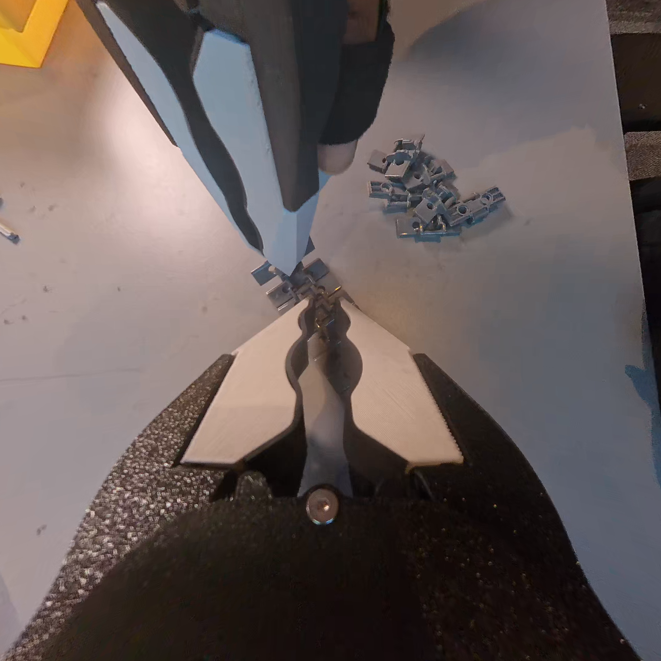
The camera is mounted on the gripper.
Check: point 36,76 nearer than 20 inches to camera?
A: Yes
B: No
A
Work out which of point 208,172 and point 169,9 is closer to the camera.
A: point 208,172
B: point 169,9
B
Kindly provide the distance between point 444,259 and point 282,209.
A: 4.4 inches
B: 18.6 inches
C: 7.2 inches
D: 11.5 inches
A
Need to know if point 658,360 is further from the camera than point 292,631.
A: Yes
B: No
A
